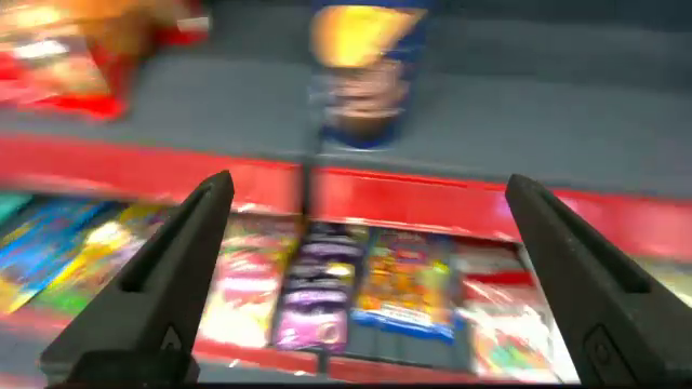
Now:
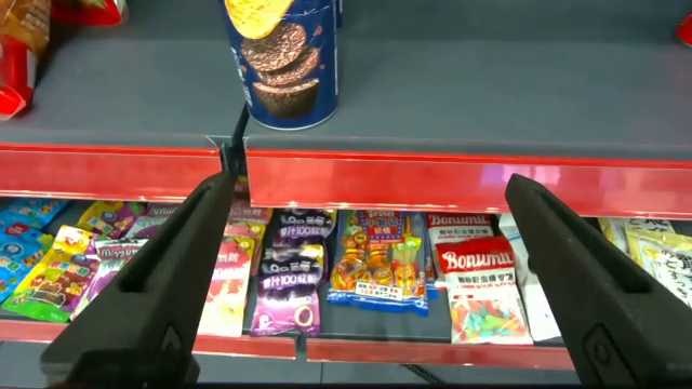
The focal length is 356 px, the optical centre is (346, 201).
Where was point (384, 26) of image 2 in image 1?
[442, 61]
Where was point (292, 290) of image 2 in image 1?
[318, 306]
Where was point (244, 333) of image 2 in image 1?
[269, 345]
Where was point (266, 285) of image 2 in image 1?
[294, 299]
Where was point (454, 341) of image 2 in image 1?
[480, 374]
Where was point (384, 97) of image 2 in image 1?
[448, 128]
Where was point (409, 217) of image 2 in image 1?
[437, 244]
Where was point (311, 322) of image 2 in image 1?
[336, 340]
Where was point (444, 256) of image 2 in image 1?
[471, 285]
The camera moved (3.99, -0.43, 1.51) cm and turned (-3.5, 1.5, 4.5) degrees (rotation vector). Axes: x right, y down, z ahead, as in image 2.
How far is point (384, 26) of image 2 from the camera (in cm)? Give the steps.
In image 1: (442, 61)
Lens distortion: small
Corrected for the turn = (442, 61) rotated by (3.5, -1.5, -4.5) degrees = (422, 29)
Parallax in x = 422 - 384 = 38 px
Pixels from centre = 422 - 346 = 76 px
Depth = (focal length * move right - pixels from centre * move ahead) / parallax = (356 * 3.99 - 76 * 1.51) / 38 = (1420.44 - 114.76) / 38 = 1305.68 / 38 = 34.4 cm
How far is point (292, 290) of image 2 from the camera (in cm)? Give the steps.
In image 1: (318, 306)
Lens distortion: small
Corrected for the turn = (318, 306) rotated by (3.5, -1.5, -4.5) degrees = (317, 285)
Parallax in x = 317 - 292 = 25 px
Pixels from centre = 317 - 346 = -29 px
Depth = (focal length * move right - pixels from centre * move ahead) / parallax = (356 * 3.99 - (-29) * 1.51) / 25 = (1420.44 - (-43.79)) / 25 = 1464.23 / 25 = 58.6 cm
